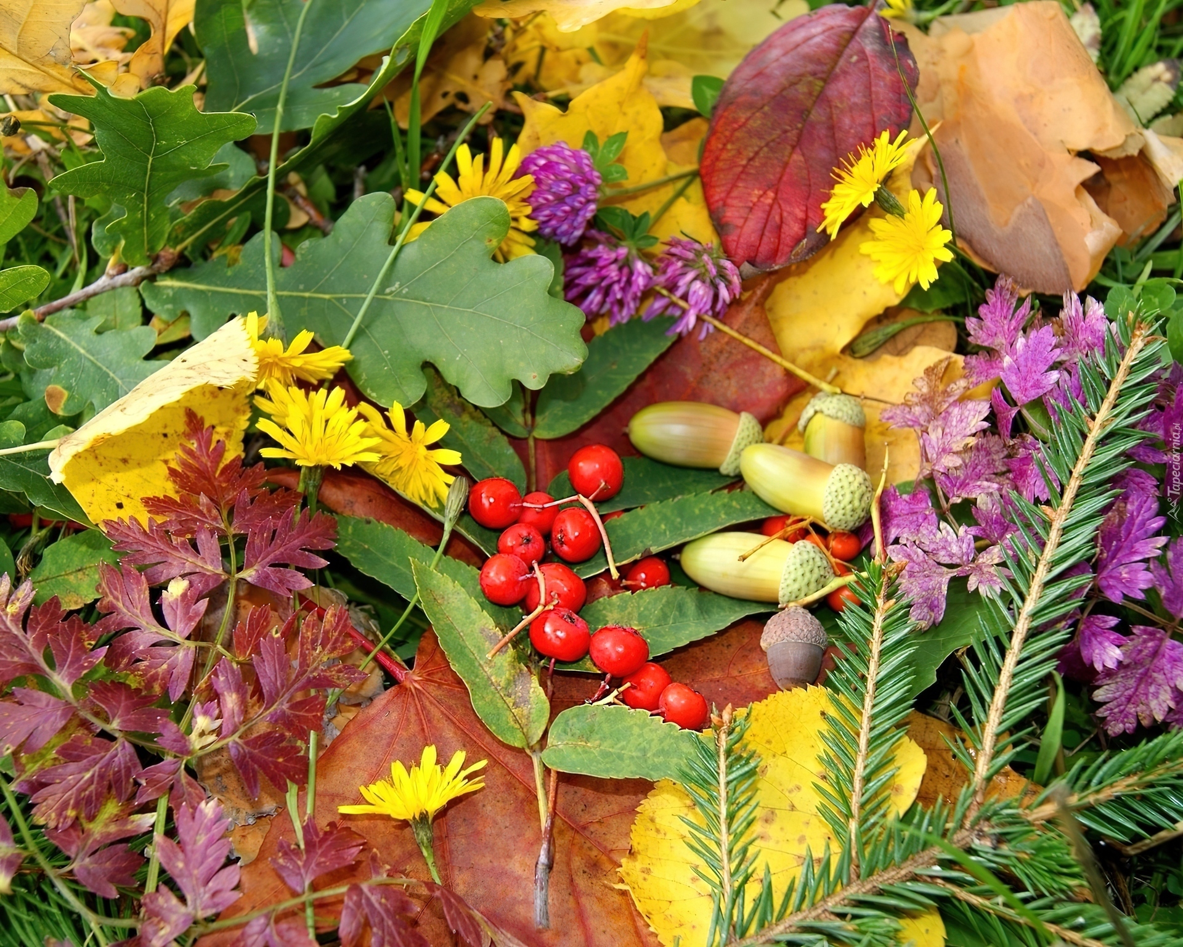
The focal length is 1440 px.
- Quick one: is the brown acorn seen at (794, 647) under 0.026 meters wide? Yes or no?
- yes
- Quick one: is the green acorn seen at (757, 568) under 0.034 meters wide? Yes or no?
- yes
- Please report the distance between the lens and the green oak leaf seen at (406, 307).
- around 31.1 centimeters
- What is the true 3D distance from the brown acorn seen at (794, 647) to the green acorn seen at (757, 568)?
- around 2.0 centimeters
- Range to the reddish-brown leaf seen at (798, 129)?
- around 32.1 centimeters
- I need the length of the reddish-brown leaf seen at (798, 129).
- around 6.4 centimeters
